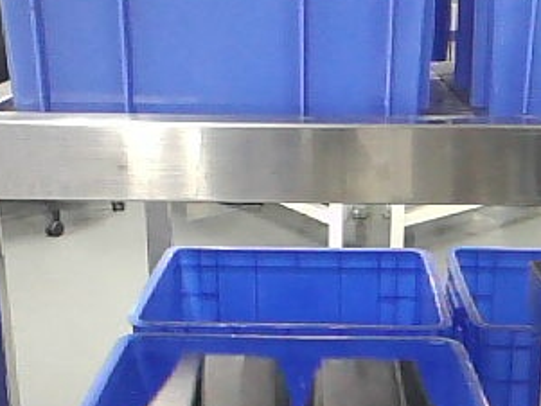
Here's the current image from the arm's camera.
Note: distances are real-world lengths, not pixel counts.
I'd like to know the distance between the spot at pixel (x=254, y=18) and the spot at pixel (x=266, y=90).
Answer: Roughly 5.4 cm in a straight line.
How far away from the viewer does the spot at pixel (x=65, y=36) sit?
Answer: Roughly 67.9 cm.
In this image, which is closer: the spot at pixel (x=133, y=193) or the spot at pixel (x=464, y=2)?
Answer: The closer one is the spot at pixel (x=133, y=193).
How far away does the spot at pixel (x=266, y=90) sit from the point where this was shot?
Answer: The spot at pixel (x=266, y=90) sits about 67.9 cm away.
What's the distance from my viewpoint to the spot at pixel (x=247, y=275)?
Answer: The camera is 143.9 cm from the spot at pixel (x=247, y=275).
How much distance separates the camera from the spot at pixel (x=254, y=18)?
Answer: Maybe 66.4 cm.
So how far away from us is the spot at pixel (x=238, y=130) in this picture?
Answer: I'd say 63.6 cm.
